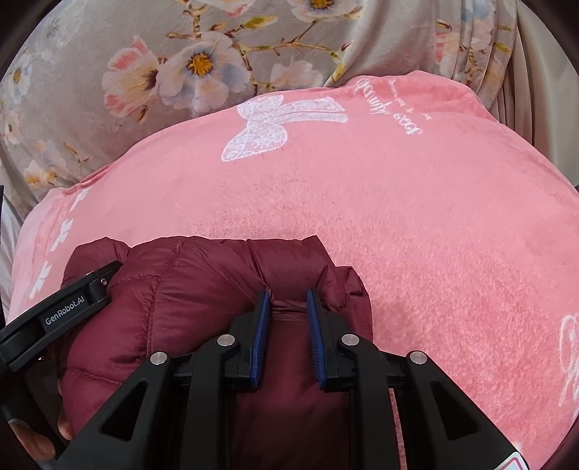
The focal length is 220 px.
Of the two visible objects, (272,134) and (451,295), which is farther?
(272,134)

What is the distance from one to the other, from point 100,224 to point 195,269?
35.9 cm

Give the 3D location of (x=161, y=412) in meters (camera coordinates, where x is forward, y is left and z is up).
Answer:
(0.043, 0.038, -0.050)

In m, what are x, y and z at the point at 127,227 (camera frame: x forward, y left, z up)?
(0.263, 0.240, 0.022)

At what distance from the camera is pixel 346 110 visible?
0.372m

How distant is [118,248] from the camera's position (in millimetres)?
137

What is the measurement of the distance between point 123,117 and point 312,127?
485 millimetres

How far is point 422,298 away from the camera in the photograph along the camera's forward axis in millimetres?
121

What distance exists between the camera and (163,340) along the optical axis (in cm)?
8.5

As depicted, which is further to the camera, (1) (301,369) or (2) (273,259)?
(2) (273,259)

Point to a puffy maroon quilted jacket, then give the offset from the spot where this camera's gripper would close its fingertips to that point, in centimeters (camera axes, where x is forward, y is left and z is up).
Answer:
(187,300), offset (-2.9, 5.3, 0.8)

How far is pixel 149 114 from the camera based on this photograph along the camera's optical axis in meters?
0.408

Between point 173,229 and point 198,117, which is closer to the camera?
point 173,229

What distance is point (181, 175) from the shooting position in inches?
12.05

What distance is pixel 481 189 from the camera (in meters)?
0.167

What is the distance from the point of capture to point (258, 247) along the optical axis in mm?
133

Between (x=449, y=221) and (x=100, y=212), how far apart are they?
0.554 meters

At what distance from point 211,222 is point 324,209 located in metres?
0.113
